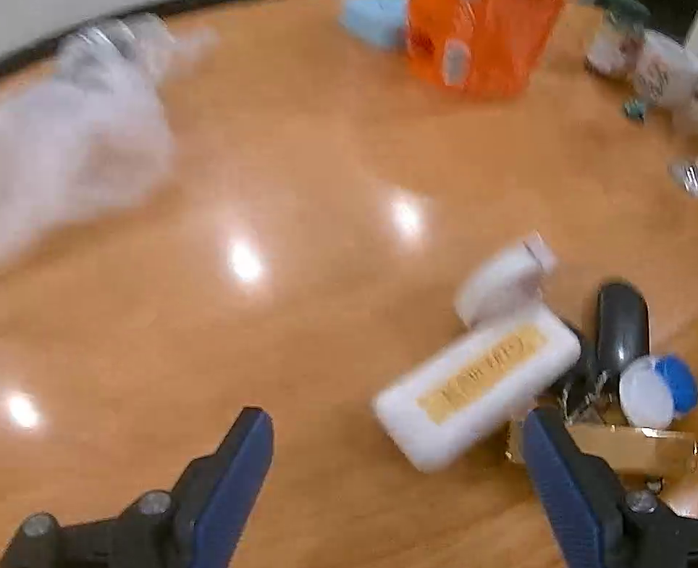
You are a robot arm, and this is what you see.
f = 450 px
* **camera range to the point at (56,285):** 0.200 metres
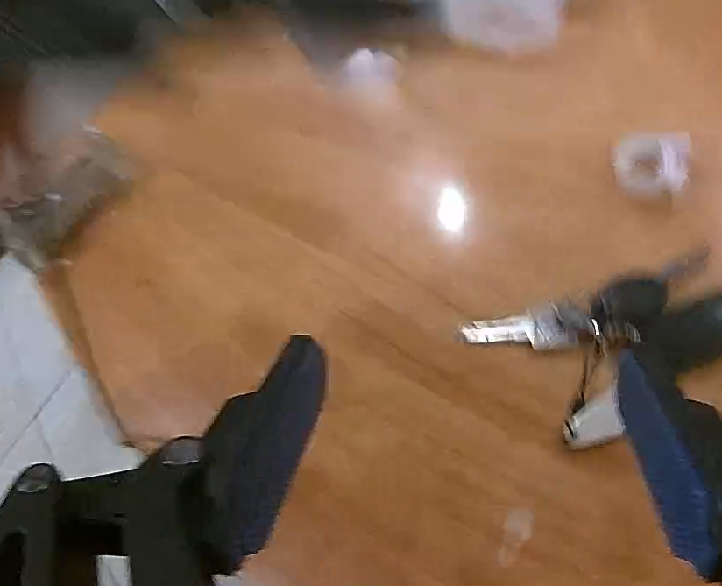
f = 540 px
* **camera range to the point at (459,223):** 0.312 metres
